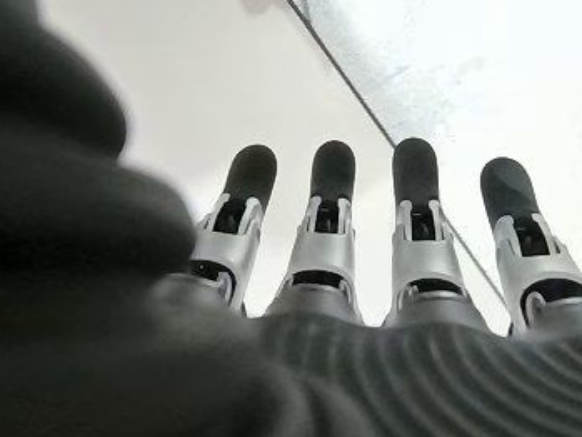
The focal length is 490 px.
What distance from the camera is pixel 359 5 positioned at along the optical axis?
52.0 cm

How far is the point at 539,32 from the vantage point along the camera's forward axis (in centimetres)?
49.5

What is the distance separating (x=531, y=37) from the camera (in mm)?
499

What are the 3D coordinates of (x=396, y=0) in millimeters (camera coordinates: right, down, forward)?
(114, -236, 509)

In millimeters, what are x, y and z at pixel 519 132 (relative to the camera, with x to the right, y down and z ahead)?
(272, -102, 564)

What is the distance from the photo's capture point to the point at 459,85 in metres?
0.55

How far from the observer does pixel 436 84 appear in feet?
1.81

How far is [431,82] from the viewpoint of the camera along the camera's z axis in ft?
1.81

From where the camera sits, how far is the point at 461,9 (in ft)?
1.64

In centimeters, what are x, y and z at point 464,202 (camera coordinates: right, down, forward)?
(22.7, -2.0, 63.3)

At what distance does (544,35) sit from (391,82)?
0.17 metres

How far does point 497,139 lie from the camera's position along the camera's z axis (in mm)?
575

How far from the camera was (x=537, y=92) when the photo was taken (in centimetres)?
53.2
